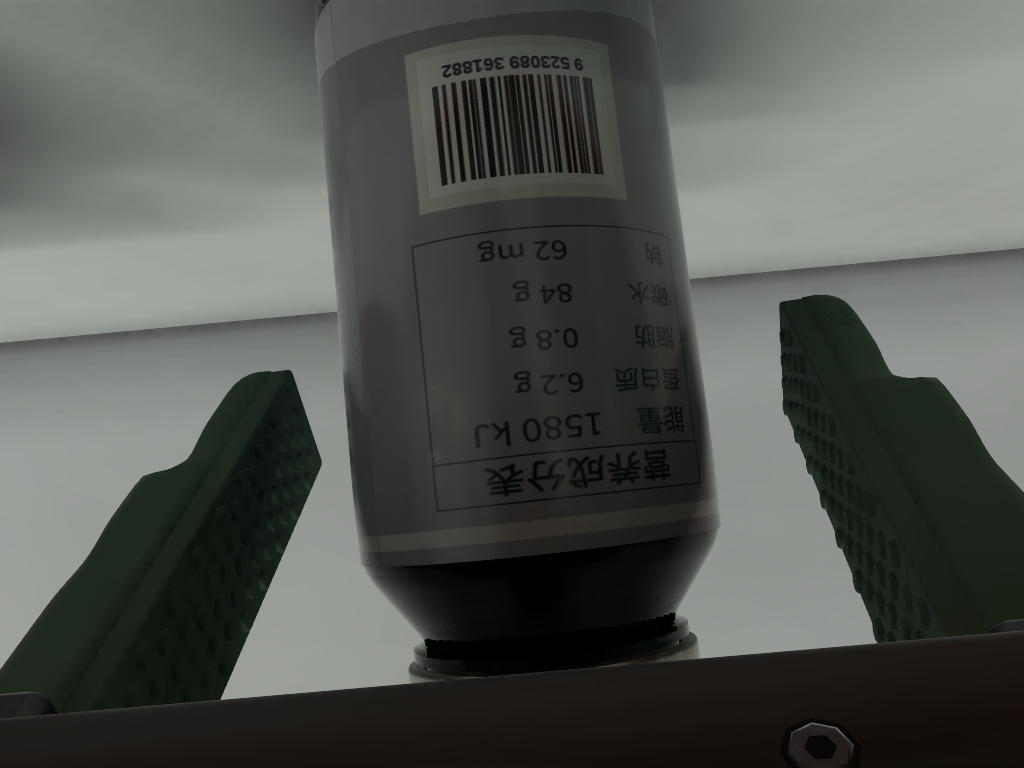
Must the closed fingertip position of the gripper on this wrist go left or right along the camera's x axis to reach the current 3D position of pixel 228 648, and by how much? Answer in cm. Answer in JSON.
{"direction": "left", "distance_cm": 4.2}

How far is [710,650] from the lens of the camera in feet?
1.15

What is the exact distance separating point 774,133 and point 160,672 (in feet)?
0.60

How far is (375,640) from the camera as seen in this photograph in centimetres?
34.3

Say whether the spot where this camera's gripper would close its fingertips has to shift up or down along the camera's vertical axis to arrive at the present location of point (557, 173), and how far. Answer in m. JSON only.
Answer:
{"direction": "up", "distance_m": 0.028}

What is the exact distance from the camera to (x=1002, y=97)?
0.21 meters

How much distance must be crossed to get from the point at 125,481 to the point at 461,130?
279mm

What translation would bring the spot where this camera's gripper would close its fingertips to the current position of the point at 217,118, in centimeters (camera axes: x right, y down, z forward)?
(-6.3, -5.3, 2.6)

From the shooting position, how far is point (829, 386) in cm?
11.7

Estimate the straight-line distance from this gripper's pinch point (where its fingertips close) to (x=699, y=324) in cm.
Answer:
22.8

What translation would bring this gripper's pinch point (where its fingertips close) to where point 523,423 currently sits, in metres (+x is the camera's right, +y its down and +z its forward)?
(-0.003, 0.004, -0.041)

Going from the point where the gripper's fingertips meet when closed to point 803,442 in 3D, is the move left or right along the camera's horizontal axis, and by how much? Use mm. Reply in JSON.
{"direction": "right", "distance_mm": 39}

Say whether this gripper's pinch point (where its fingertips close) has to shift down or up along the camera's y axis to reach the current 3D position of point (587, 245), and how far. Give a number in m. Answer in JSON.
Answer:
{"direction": "up", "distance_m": 0.018}

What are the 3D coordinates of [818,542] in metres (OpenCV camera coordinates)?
(0.122, 0.063, 0.358)

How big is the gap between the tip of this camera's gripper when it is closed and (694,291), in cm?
23.1

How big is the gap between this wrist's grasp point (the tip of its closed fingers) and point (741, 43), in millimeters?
79

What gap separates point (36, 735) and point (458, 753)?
0.03m

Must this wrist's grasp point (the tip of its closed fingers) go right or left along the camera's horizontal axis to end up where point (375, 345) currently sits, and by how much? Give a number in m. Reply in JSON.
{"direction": "left", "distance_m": 0.022}

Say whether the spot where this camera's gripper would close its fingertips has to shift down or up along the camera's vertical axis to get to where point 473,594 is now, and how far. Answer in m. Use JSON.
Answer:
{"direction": "down", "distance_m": 0.026}

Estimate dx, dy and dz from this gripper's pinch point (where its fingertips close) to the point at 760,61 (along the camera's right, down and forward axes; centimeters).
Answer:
(4.6, -6.5, 2.7)
